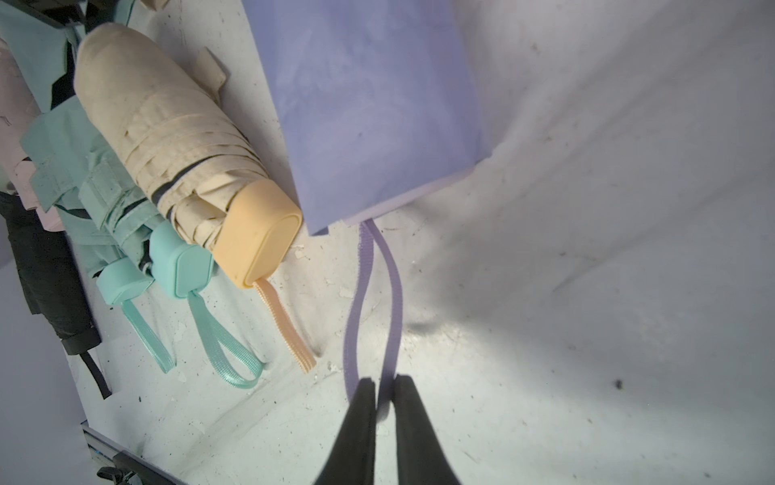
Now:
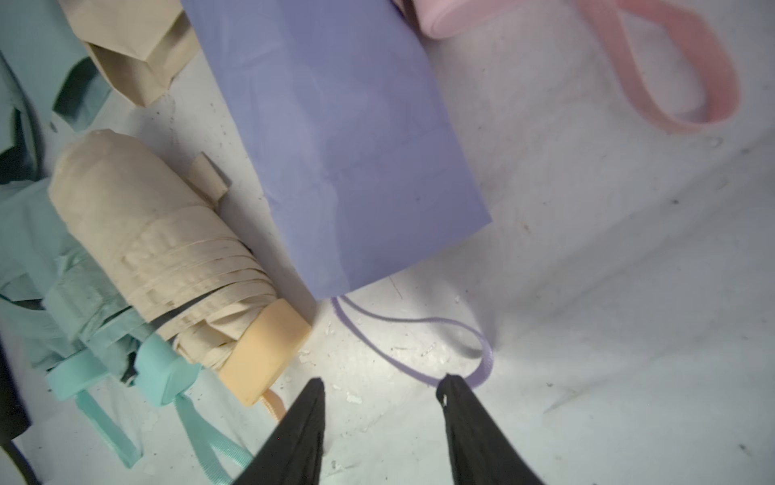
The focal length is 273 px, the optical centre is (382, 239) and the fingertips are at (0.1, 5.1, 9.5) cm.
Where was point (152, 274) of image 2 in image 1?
[149, 145]
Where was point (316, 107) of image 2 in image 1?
out of view
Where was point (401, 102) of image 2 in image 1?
out of view
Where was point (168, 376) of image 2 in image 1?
[175, 260]
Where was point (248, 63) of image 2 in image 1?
out of view
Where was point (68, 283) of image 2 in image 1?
[96, 176]
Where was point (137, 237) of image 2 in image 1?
[136, 111]
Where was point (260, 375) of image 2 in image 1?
[248, 249]
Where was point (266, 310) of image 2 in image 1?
[252, 184]
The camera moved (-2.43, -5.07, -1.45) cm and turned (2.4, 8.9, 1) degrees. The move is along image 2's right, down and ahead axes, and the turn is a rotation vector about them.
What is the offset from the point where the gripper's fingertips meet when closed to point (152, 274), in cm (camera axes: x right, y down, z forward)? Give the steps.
Same point in image 1: (149, 145)
Lens distortion: small
Without the rotation = (149, 145) rotated by (-2.4, -8.9, -1) degrees = (66, 148)
Shift in y = 148 - 274 = -126 px
Pixels from centre = 148 - 239 = -91 px
Depth = (focal length × move down - pixels from centre × move ahead) / shift = (273 × (-5.07) - (-91) × (-1.45)) / (-126) = (-1384.11 - 131.95) / (-126) = -1516.06 / (-126) = 12.0 cm
Right of the camera ≈ -10.2 cm
Down from the camera ≈ 1.4 cm
From the fingertips = (right, down, depth) - fingertips = (-10.2, 1.4, 12.0) - (0.1, 5.1, 9.5) = (-10.3, -3.7, 2.5) cm
Between the fingers? no
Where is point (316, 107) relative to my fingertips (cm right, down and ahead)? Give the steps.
Same point in image 1: out of view, so can't triangulate
Depth by eye ≈ 9.0 cm
Right of the camera ≈ -2.2 cm
Down from the camera ≈ -4.1 cm
From the fingertips = (right, down, depth) - fingertips = (-2.2, -4.1, 9.0) - (0.1, 5.1, 9.5) = (-2.3, -9.2, -0.5) cm
Between the fingers? no
